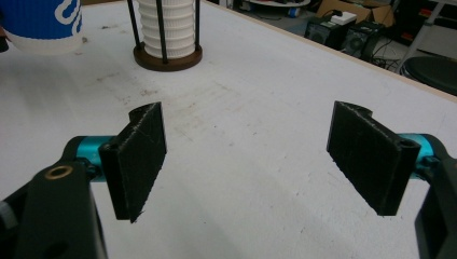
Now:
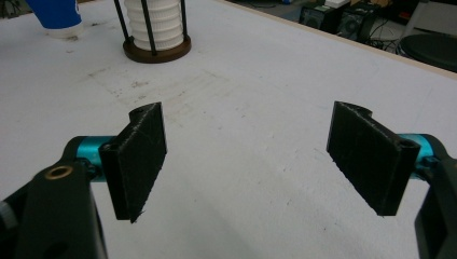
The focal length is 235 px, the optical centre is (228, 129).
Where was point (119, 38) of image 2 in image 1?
[129, 43]
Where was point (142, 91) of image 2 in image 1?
[152, 100]
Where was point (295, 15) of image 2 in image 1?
[301, 29]
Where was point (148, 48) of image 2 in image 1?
[159, 55]
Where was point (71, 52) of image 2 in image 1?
[80, 54]
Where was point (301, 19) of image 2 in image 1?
[306, 34]
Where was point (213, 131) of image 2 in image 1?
[224, 147]
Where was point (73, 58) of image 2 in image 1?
[82, 61]
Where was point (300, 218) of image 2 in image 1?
[314, 249]
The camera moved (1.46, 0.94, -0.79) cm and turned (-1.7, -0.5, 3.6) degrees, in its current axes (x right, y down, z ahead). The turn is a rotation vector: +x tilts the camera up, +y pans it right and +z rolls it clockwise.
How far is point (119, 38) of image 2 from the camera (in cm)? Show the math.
Match in image 1: (129, 43)
Lens distortion: small
Corrected for the turn = (129, 43) rotated by (1.7, 0.5, -3.6) degrees = (125, 42)
Parallax in x = 125 − 119 = 6 px, too small to triangulate
Estimated depth ≈ 41.3 cm
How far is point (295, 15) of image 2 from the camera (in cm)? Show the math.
Match in image 1: (301, 29)
Lens distortion: small
Corrected for the turn = (301, 29) rotated by (1.7, 0.5, -3.6) degrees = (298, 16)
Parallax in x = 298 − 295 = 3 px, too small to triangulate
Estimated depth ≈ 260.1 cm
